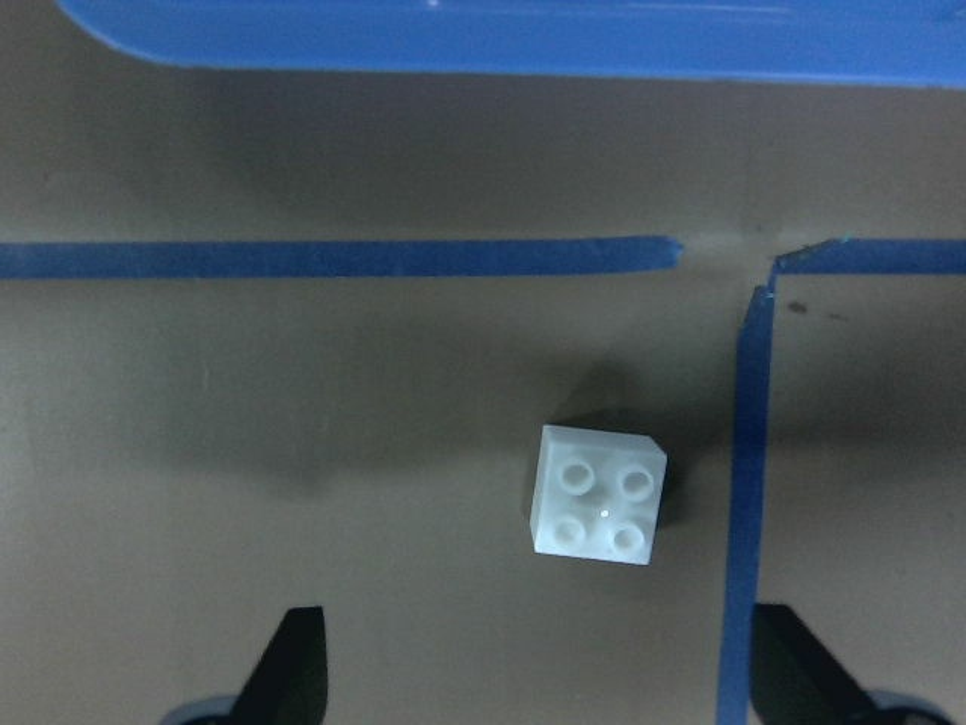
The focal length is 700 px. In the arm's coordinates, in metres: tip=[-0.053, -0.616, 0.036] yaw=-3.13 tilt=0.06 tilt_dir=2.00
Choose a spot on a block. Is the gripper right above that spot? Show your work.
Block: at (598, 479)
Going straight down, the gripper lands at: (525, 538)
Offset right in the image ≈ 0.017 m
Offset up in the image ≈ 0.024 m
Image right, in the arm's axes = (cos(yaw), sin(yaw)) = (cos(-3.13), sin(-3.13)) = (-1.000, -0.012)
Image up, in the arm's axes = (-sin(yaw), cos(yaw)) = (0.012, -1.000)
Move = offset right × image right + offset up × image up = 0.017 × (-1.000, -0.012) + 0.024 × (0.012, -1.000) = (-0.017, -0.024) m
New position = tip + move = (-0.053, -0.616) + (-0.017, -0.024) = (-0.070, -0.640) m
Length of the move = √((-0.017)² + (-0.024)²) = 0.029 m
Lined up (within 0.02 m)? 0.029 ≥ 0.02, so no
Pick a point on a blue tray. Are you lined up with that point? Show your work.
Blue tray: at (397, 30)
Going straight down, the gripper lands at: (525, 538)
Offset right in the image ≈ -0.032 m
Offset up in the image ≈ 0.134 m
Image right, in the arm's axes = (cos(yaw), sin(yaw)) = (cos(-3.13), sin(-3.13)) = (-1.000, -0.012)
Image up, in the arm's axes = (-sin(yaw), cos(yaw)) = (0.012, -1.000)
Move = offset right × image right + offset up × image up = -0.032 × (-1.000, -0.012) + 0.134 × (0.012, -1.000) = (0.034, -0.134) m
New position = tip + move = (-0.053, -0.616) + (0.034, -0.134) = (-0.019, -0.750) m
Length of the move = √(0.034² + (-0.134)²) = 0.138 m
Lined up (within 0.02 m)? 0.138 ≥ 0.02, so no
